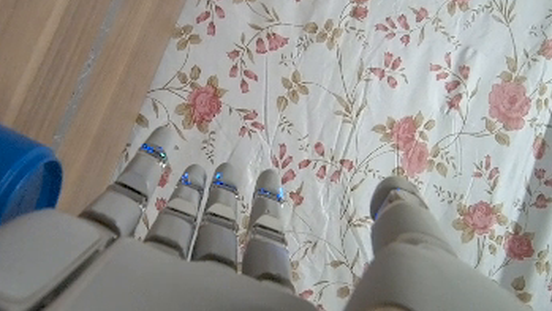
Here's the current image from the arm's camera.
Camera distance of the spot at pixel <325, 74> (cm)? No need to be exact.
64
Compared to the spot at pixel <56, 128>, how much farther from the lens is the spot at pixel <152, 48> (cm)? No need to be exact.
21
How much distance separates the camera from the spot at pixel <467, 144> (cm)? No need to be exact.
69
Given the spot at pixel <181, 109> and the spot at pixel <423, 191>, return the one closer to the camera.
spot at pixel <181, 109>
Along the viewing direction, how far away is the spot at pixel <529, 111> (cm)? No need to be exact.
71
